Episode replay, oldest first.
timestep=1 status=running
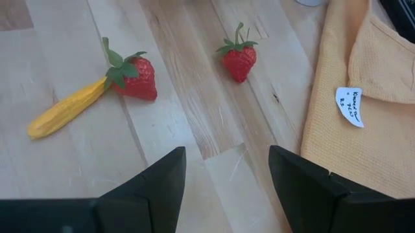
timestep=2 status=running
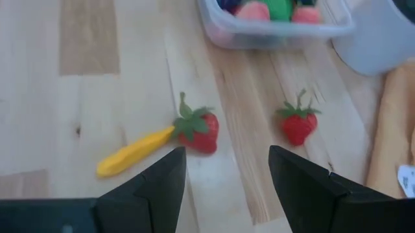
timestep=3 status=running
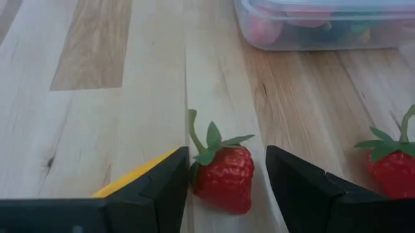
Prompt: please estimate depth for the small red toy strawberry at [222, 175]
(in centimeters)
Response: About 9.2cm

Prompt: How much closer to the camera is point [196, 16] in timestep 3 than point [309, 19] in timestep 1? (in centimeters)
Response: 10.2cm

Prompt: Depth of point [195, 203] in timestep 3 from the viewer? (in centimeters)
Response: About 10.9cm

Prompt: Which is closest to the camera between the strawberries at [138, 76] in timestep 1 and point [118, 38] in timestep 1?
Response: The strawberries at [138, 76] in timestep 1

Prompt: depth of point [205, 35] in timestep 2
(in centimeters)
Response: About 23.0cm

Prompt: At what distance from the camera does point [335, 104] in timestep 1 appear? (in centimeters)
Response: About 24.3cm

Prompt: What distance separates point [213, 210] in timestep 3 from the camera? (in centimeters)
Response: About 10.8cm

